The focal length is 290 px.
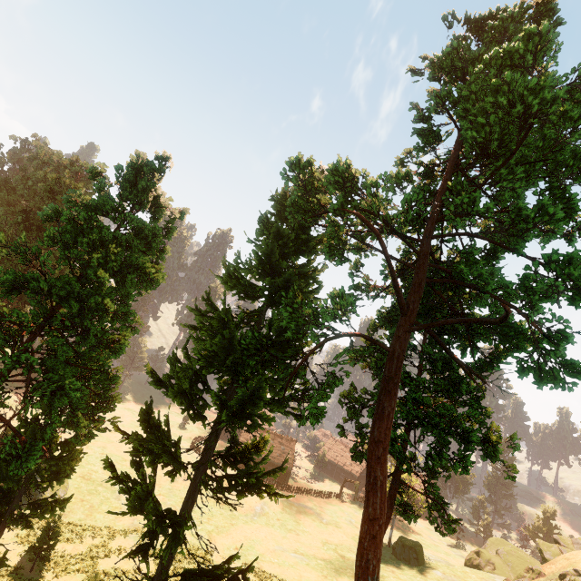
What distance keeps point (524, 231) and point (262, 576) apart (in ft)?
119

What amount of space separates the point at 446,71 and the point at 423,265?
37.8 feet

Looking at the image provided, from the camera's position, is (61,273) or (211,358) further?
(61,273)

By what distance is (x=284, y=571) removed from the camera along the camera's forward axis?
2984 cm

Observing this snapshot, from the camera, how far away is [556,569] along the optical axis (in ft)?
98.2

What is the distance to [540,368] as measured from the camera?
11.9 metres

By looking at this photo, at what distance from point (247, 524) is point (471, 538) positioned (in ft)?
195

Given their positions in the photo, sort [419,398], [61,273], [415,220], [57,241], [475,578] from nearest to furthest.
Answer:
[57,241] → [419,398] → [415,220] → [61,273] → [475,578]

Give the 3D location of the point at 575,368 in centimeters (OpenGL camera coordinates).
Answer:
(1156, -315, -1180)

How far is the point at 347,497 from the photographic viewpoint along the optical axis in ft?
197

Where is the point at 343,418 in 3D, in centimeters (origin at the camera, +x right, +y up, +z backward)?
(408, -981, -2234)

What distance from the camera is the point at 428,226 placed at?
1573 centimetres

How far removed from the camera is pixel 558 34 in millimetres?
16297

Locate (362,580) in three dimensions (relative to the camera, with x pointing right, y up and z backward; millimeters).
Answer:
(2434, -9782, -9797)

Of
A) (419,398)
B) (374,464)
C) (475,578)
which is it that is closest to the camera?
(374,464)

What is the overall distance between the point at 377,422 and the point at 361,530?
369cm

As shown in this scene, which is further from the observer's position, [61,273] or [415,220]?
[61,273]

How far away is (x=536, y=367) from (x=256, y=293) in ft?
49.3

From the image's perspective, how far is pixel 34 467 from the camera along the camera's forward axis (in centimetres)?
993

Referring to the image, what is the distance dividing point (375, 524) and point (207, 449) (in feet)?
33.2

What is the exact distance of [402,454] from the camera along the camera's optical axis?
16.3 m

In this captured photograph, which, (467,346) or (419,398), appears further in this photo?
(467,346)

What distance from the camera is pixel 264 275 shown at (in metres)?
19.6
